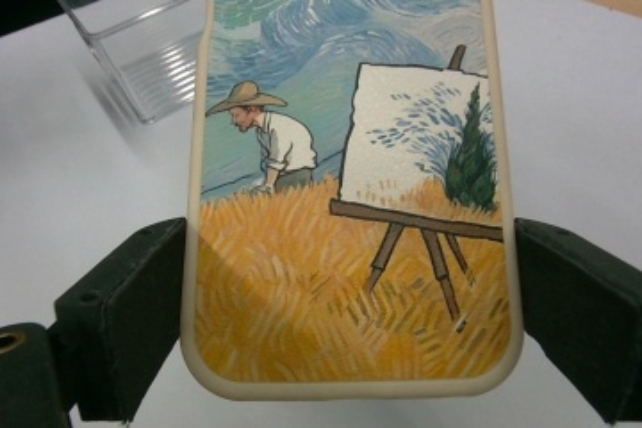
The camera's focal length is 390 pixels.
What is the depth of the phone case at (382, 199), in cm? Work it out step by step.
Physical size ≈ 7.0 cm
Opposite edges: (189, 199), (509, 199)
Apparent size = 509 − 189 = 320 px
Depth = focal length × physical size / apparent size = 390 × 7.0 / 320 = 8.5 cm
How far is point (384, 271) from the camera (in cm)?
8.3
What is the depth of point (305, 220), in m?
0.08
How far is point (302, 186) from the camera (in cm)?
8.3
